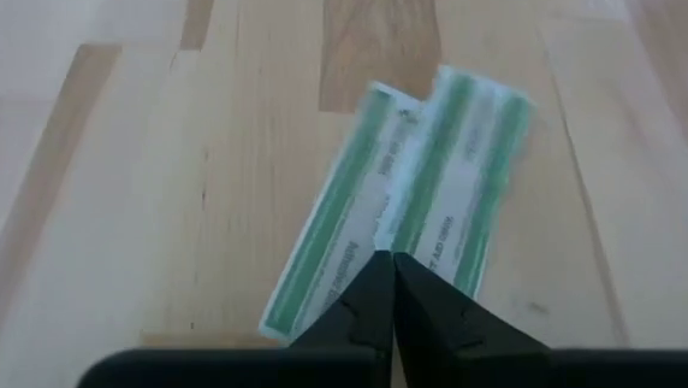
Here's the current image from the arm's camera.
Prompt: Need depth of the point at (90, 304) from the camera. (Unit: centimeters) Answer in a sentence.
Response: The estimated depth of the point at (90, 304) from the camera is 10.9 centimeters.

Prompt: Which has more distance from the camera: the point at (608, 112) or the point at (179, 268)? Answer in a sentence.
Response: Of the point at (179, 268) and the point at (608, 112), the one with the larger depth is the point at (608, 112).

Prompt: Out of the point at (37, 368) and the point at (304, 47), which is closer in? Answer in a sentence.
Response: From the camera's viewpoint, the closer of the point at (37, 368) and the point at (304, 47) is the point at (37, 368).

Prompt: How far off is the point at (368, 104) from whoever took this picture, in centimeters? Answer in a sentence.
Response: Relative to the camera, the point at (368, 104) sits at a depth of 14.2 centimeters.

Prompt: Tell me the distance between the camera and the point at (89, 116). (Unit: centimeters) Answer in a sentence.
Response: Relative to the camera, the point at (89, 116) sits at a depth of 13.6 centimeters.

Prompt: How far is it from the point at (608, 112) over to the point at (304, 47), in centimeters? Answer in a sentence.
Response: The point at (608, 112) and the point at (304, 47) are 11.8 centimeters apart.

